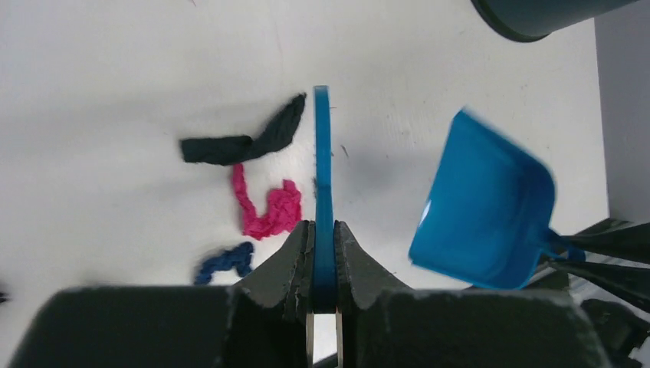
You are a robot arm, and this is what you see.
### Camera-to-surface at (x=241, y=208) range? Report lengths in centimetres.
33.7 cm

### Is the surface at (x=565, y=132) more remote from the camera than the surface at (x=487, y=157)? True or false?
True

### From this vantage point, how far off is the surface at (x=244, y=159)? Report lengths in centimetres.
32.8 cm

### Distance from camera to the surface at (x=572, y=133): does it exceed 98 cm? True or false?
False

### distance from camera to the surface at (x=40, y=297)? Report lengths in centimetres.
27.3 cm

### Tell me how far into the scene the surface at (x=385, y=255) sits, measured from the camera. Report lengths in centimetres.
41.4 cm

